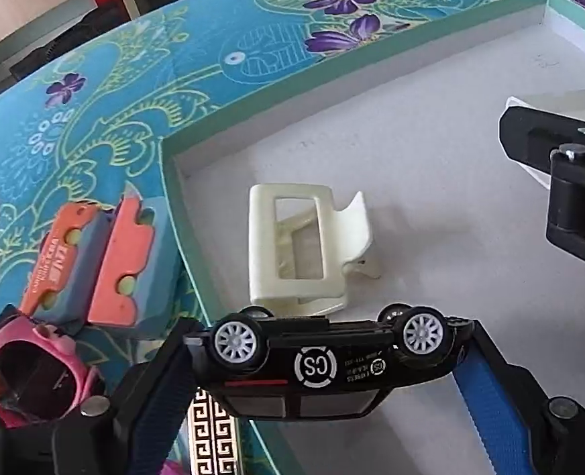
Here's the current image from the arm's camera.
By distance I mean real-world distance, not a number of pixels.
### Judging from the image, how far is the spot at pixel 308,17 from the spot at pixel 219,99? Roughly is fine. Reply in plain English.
Just about 10cm.

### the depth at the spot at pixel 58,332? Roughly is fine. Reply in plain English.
It's 14cm away.

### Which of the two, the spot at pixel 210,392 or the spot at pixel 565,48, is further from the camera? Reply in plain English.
the spot at pixel 565,48

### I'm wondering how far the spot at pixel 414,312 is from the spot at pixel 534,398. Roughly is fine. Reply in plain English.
The distance is about 3cm.

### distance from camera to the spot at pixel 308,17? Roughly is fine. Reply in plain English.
Somewhere near 29cm.

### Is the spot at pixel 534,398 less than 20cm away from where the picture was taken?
Yes.

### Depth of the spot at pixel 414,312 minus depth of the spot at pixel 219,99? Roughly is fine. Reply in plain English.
About -16cm.

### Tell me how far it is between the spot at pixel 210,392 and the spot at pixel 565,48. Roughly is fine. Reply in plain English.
Somewhere around 30cm.

